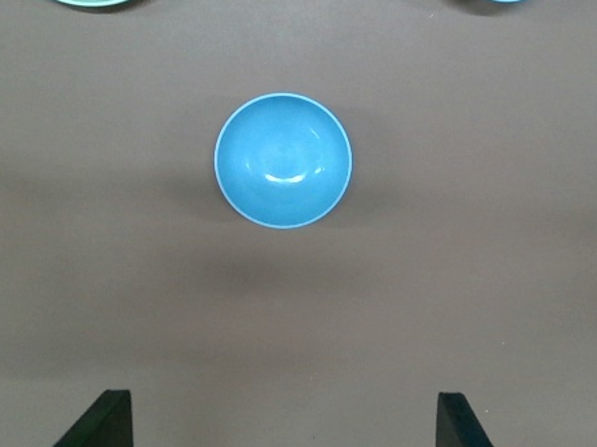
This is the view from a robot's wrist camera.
Would you say pixel column 12, row 446 is behind pixel column 329, row 193, depth-wise, from the camera's view? (Y/N) -> Y
How far into the scene is pixel column 329, row 322, counting from the camera? Round it. -> roughly 62 cm
Are the camera and pixel column 225, row 257 separated by more than 50 cm? (Y/N) -> Y
How much distance separates the camera from pixel column 503, row 157? Round it. -> roughly 57 cm
Please report the distance between the lens and pixel column 529, row 347. Round it. -> roughly 64 cm
